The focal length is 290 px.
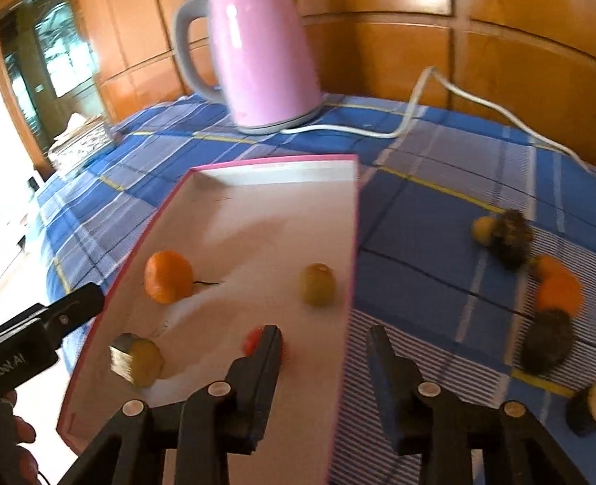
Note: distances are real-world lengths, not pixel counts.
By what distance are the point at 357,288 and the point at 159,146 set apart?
19.32 inches

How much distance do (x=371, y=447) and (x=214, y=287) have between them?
16.1 cm

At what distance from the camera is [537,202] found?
23.3 cm

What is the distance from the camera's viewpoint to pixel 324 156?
0.277 metres

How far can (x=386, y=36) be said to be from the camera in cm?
38.1

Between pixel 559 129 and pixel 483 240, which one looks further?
pixel 559 129

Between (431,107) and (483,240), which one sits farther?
(431,107)

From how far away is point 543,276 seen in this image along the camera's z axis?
16.9 centimetres

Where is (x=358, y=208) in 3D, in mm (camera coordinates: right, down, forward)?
(55, -32, 263)

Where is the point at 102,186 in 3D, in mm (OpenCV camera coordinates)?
(-374, -109, 462)

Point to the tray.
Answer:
(348,253)

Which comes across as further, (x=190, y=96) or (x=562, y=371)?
(x=190, y=96)

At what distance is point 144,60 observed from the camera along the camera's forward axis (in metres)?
0.785

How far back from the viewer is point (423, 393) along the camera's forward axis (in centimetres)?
6.7

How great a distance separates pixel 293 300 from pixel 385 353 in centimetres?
11.7

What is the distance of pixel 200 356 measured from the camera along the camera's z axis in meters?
0.183

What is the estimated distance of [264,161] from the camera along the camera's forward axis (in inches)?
11.64

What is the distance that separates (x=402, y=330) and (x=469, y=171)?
0.692 feet

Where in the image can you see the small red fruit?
(253, 341)
